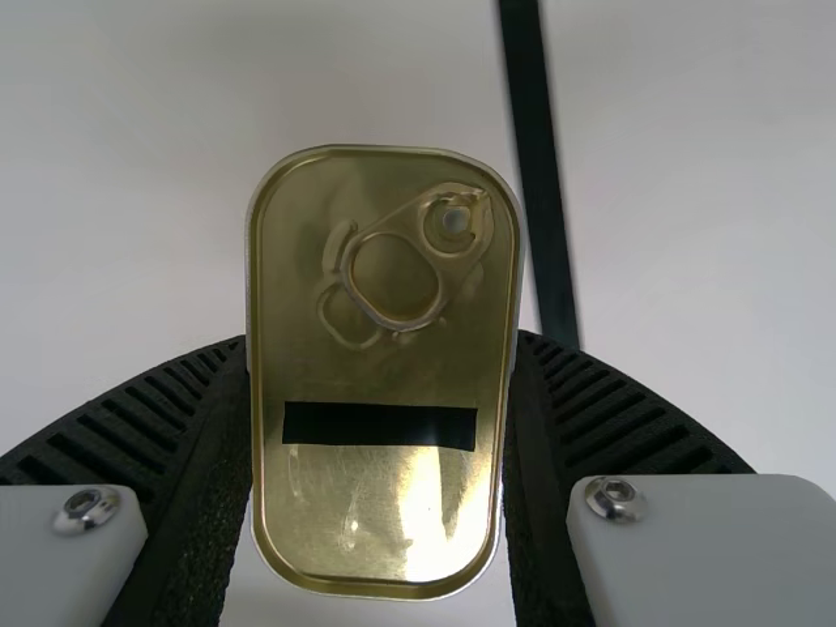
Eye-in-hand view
how wide would u say the gold tin @ <384, 248> is

about 2.0 inches

Length of the gold tin @ <384, 248> (longest side)?

about 3.6 inches

What's the range from the camera to the gold tin @ <384, 248>?

about 3.9 inches

